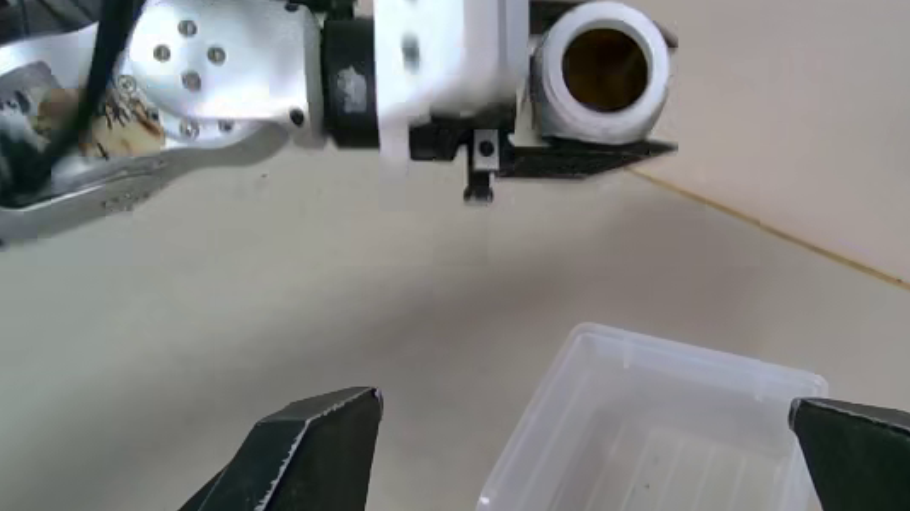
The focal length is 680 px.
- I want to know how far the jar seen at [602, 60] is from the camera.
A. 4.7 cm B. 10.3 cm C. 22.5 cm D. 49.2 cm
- C
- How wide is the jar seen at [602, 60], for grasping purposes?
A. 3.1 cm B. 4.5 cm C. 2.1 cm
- B
